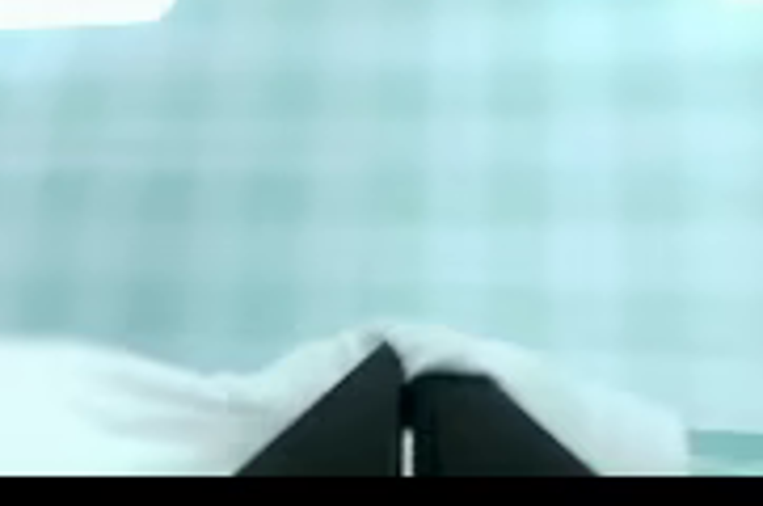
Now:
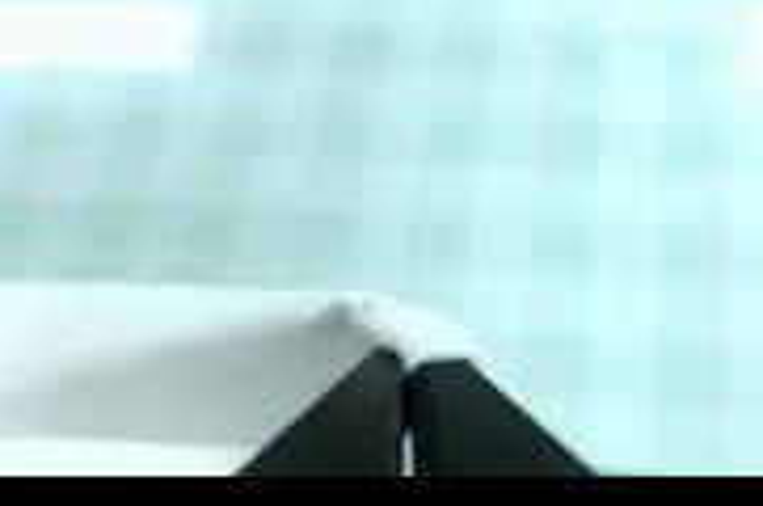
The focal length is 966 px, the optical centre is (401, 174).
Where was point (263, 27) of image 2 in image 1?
out of view
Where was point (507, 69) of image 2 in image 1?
[475, 7]
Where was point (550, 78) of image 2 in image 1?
[518, 13]
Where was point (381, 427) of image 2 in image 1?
on the gripper
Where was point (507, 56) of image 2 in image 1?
out of view
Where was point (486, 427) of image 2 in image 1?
on the gripper
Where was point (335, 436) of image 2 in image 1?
on the gripper
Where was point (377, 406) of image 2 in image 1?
on the gripper
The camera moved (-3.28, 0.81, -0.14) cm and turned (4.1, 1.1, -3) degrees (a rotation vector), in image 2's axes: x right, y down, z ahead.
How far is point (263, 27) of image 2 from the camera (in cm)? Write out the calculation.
In image 1: out of view, so can't triangulate
Depth by eye ≈ 74.9 cm
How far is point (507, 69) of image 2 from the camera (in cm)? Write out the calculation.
In image 1: (475, 7)
Lens distortion: small
With the camera's turn undone = (475, 7) rotated by (-4.1, -1.1, 3) degrees = (462, 81)
Disparity in x = 462 - 507 = -45 px
Pixels from centre = 462 - 401 = 61 px
Depth = (focal length · move right - pixels from centre · move ahead) / disparity = (966 · (-3.28) - 61 · (-0.14)) / (-45) = (-3168.48 - (-8.54)) / (-45) = -3159.94 / (-45) = 70.2 cm
